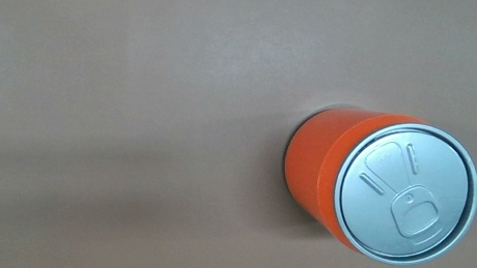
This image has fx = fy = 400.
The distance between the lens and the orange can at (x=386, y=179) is 44.4 centimetres.
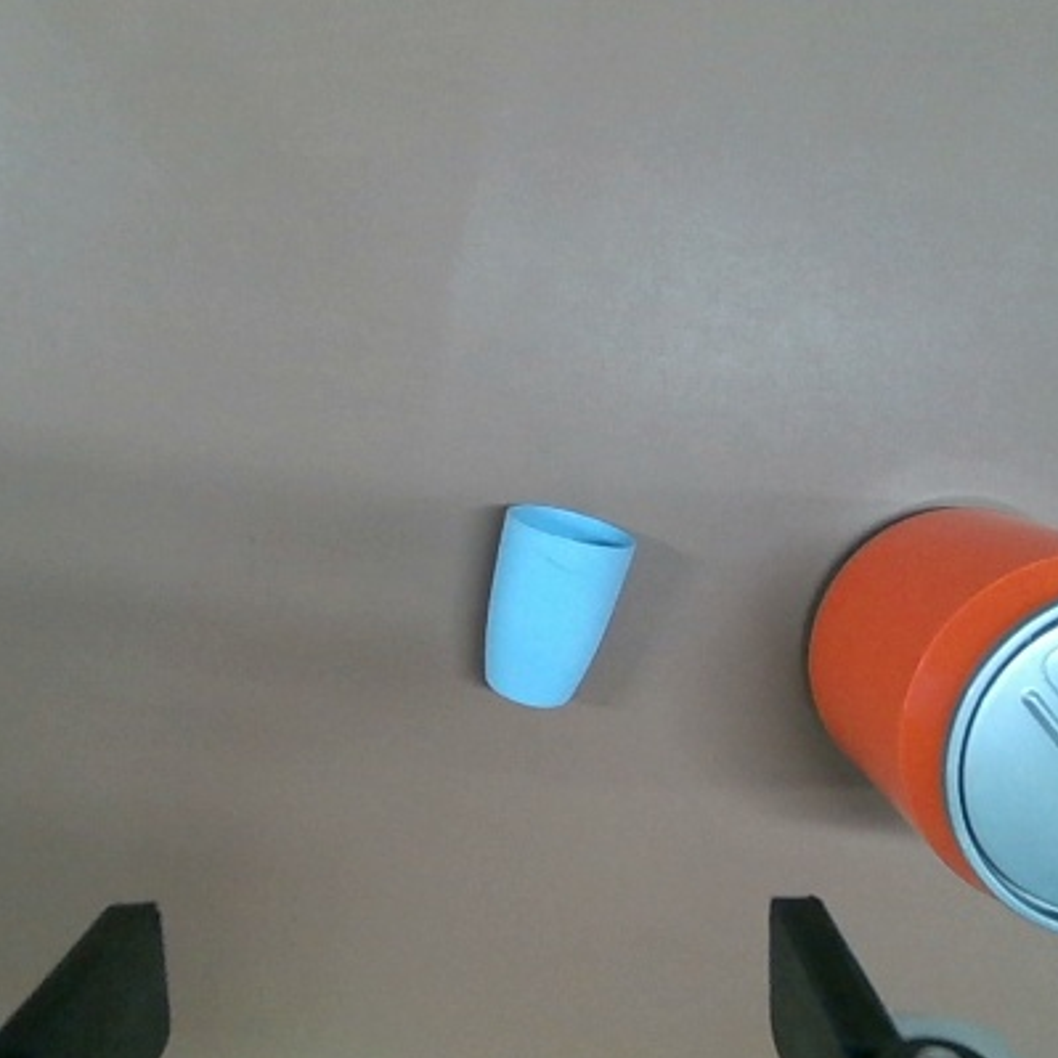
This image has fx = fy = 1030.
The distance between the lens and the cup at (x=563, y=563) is 57.3 centimetres.
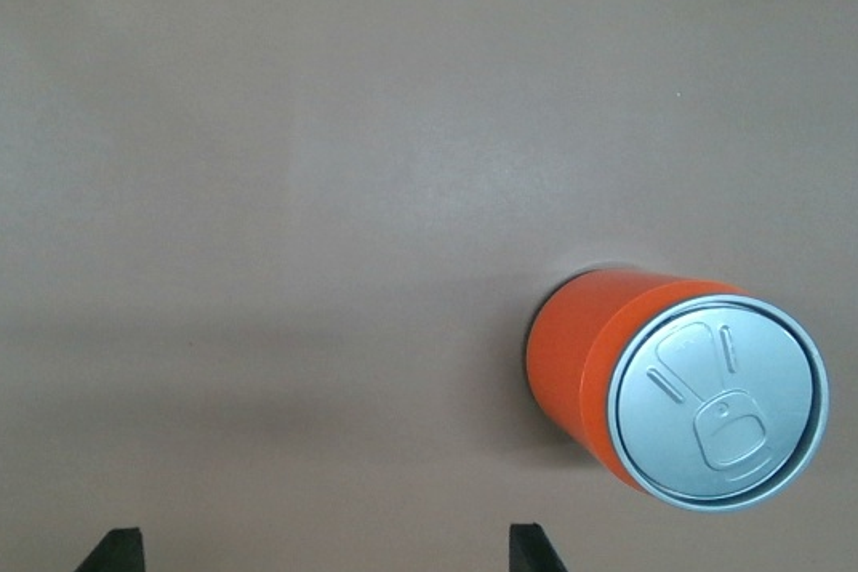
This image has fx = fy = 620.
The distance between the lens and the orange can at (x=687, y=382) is 44.8 centimetres.
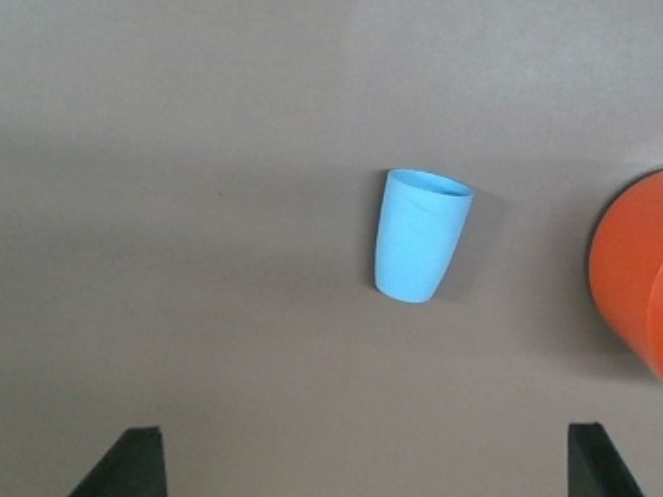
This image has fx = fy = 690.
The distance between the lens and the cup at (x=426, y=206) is 58.0 centimetres.
